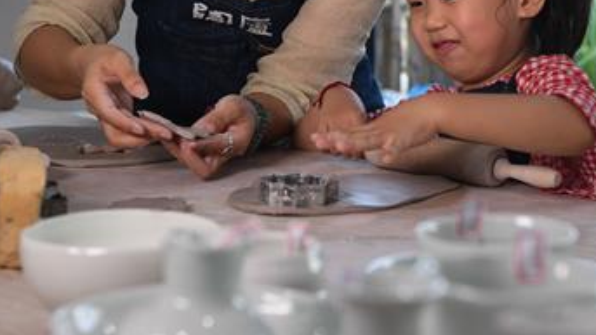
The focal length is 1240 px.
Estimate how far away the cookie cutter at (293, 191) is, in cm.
144.9
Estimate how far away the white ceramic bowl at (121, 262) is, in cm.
94.6
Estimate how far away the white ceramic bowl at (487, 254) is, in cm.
84.2
